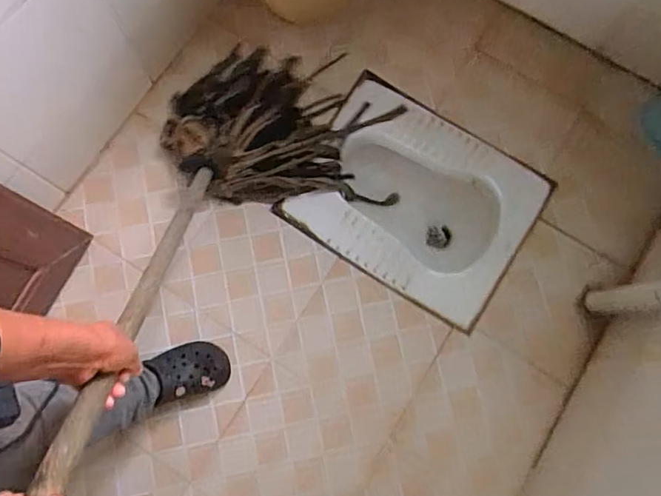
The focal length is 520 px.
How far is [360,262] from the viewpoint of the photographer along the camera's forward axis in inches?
45.73

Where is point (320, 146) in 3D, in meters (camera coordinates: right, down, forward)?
(-0.024, -0.231, 1.180)

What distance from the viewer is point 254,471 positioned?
1062mm

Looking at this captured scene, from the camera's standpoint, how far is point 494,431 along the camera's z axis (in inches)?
41.04

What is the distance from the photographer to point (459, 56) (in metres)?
1.238

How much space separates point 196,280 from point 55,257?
0.276 meters

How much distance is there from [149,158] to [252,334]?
464 millimetres

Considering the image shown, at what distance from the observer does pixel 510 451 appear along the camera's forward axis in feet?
3.347

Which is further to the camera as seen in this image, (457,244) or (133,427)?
(457,244)

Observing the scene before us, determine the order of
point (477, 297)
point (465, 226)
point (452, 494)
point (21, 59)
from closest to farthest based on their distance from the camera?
point (21, 59) → point (452, 494) → point (477, 297) → point (465, 226)

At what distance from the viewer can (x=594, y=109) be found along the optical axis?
1.189 meters

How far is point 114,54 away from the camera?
1096mm

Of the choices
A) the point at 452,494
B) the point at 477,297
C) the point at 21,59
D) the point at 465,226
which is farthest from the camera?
the point at 465,226

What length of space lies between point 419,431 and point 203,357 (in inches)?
18.47

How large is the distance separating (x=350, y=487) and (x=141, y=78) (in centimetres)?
101.0

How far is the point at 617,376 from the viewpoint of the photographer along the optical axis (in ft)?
3.297

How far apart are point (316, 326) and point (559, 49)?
2.793 ft

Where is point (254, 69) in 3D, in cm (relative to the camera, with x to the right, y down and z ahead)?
(-17.5, -41.3, 120.4)

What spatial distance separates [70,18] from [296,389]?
0.831 metres

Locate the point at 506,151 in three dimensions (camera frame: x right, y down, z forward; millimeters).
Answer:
(404, -221, 1192)

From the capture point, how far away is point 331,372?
1.103 metres

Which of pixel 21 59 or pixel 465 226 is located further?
pixel 465 226

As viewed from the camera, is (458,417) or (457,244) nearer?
(458,417)
